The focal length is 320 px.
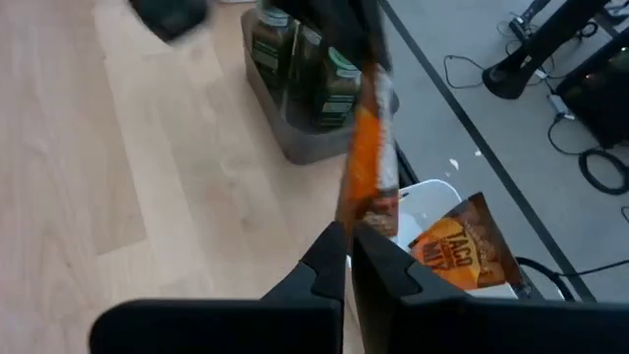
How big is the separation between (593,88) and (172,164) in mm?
2339

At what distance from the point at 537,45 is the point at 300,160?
1938mm

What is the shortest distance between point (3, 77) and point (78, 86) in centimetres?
7.6

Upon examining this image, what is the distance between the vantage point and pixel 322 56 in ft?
1.194

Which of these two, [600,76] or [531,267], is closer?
[531,267]

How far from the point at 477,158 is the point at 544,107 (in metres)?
0.730

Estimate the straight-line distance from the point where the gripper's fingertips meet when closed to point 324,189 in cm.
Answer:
28.5

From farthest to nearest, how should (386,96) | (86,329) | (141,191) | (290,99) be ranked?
(290,99), (141,191), (86,329), (386,96)

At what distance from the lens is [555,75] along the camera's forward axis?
208.2cm

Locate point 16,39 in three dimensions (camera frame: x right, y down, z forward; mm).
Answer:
(-371, -173, 390)

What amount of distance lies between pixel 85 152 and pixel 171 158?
90mm

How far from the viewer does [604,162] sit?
178.6 cm

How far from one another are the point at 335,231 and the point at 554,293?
4.539ft

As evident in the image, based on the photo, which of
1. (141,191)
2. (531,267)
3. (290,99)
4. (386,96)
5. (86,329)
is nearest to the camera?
(386,96)

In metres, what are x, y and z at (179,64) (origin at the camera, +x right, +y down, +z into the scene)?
(-0.186, -0.156, 0.429)

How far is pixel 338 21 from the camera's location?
0.526 ft

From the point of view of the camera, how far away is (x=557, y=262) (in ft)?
4.652

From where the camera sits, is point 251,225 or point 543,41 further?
point 543,41

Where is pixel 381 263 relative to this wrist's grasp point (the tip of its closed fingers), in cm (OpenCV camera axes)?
(0.5, 0.1, -3.6)

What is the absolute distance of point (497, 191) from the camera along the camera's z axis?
1531 mm

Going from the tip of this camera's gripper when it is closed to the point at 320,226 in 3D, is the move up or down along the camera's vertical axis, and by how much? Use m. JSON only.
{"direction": "down", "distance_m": 0.037}

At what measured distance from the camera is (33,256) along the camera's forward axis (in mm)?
297

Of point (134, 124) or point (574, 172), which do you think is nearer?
point (134, 124)

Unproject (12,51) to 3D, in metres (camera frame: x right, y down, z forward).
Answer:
(-0.369, -0.155, 0.382)

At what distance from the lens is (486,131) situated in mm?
1703

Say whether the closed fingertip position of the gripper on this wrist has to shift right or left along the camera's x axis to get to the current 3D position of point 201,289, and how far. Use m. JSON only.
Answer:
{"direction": "left", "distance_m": 0.124}

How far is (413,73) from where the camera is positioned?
1.792m
